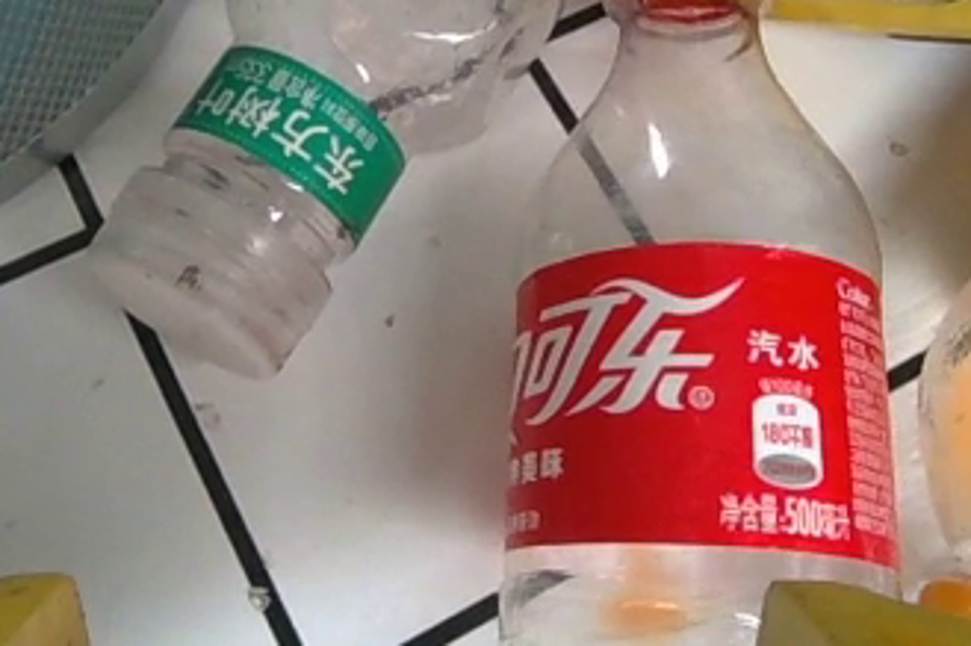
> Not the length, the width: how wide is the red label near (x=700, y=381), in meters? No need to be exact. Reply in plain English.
The true width of the red label near (x=700, y=381) is 0.06 m.
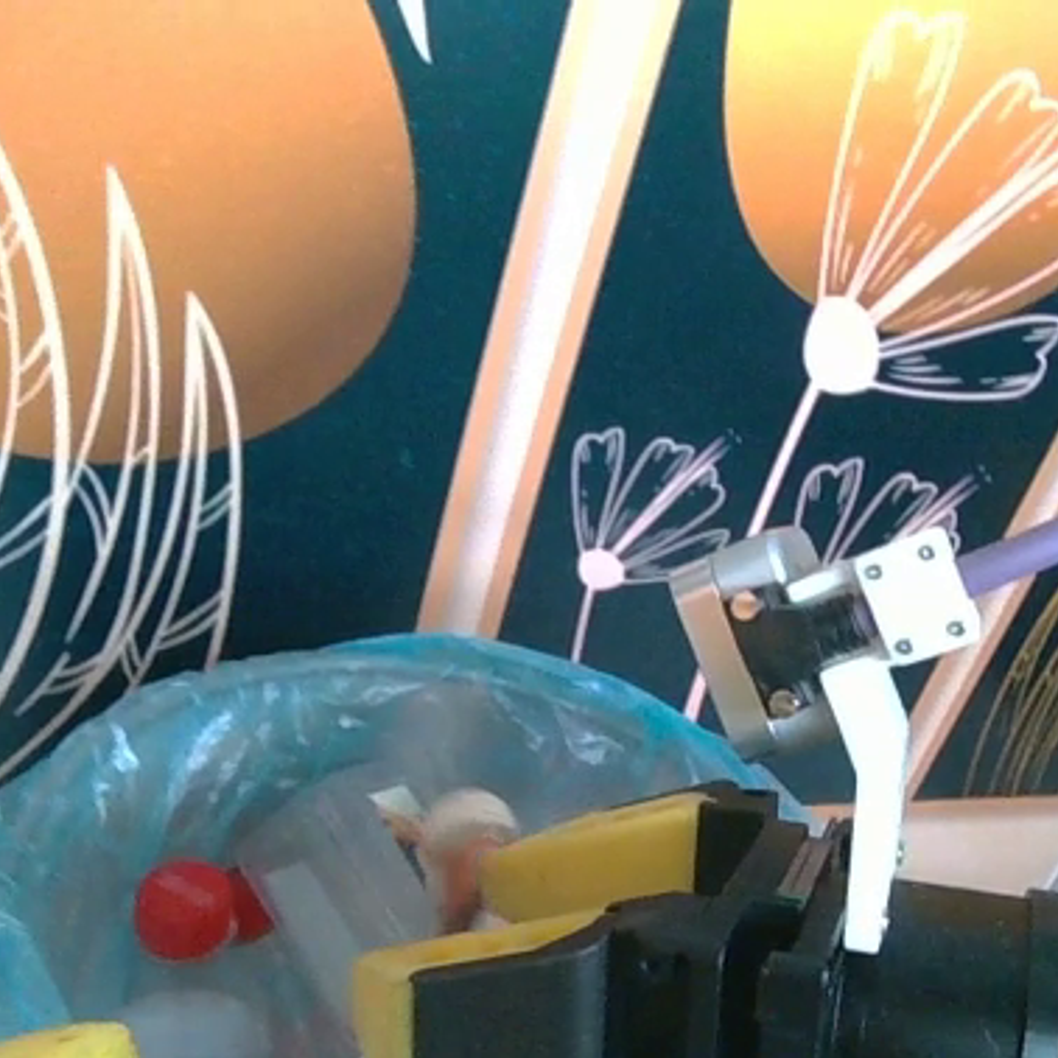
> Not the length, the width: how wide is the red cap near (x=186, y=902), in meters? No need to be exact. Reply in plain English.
The true width of the red cap near (x=186, y=902) is 0.03 m.
